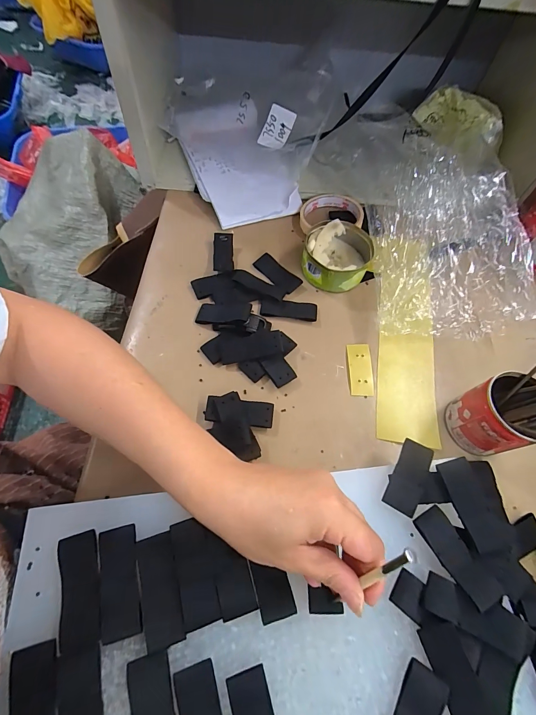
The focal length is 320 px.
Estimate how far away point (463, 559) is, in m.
0.239
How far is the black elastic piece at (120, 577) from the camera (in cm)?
22.6
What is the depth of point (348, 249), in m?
0.386
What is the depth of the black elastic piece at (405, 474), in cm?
27.5
